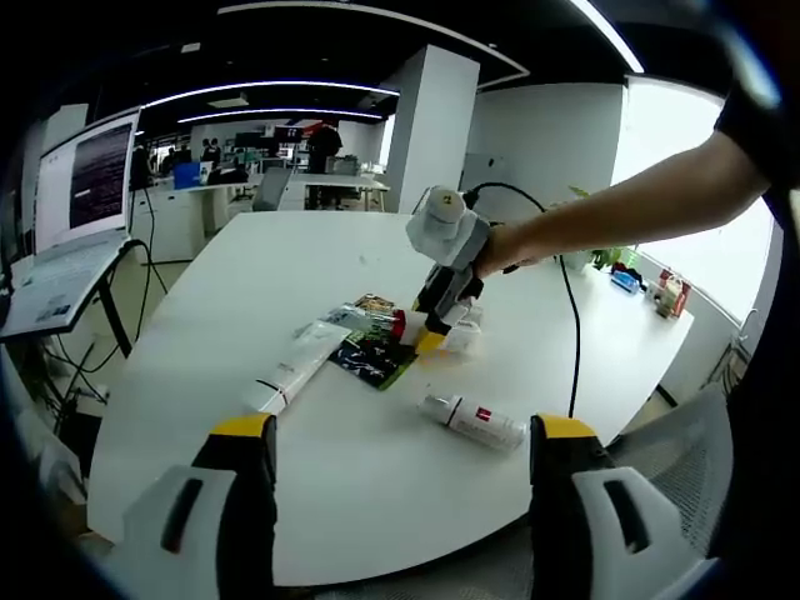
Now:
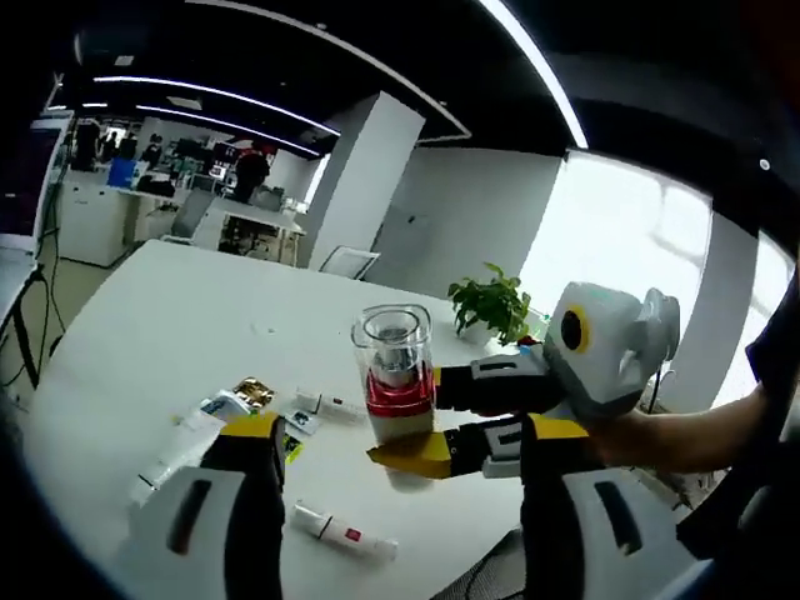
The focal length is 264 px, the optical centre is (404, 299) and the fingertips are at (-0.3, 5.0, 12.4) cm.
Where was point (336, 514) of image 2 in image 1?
[463, 400]
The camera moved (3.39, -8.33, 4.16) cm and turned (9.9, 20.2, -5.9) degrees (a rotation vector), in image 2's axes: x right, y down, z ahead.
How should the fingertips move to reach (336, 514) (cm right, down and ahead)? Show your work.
In image 1: (463, 400)
Lens distortion: too large to triangulate
Depth ~ 23.0 cm
Right of the camera ~ -8.1 cm
Down from the camera ~ 25.7 cm
From the fingertips = (right, down, depth) - fingertips = (-8.1, 25.7, 23.0) - (-0.3, 5.0, 12.4) = (-7.8, 20.7, 10.6) cm
Between the fingers? no
